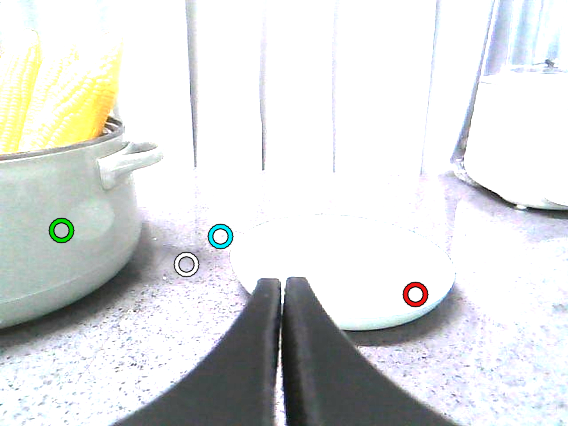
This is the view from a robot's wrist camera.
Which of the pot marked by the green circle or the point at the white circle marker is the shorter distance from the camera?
pot marked by the green circle
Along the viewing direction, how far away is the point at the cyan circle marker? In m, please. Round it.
0.51
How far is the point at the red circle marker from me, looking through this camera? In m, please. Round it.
0.37
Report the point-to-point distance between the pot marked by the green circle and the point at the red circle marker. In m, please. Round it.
0.28
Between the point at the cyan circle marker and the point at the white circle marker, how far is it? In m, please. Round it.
0.08
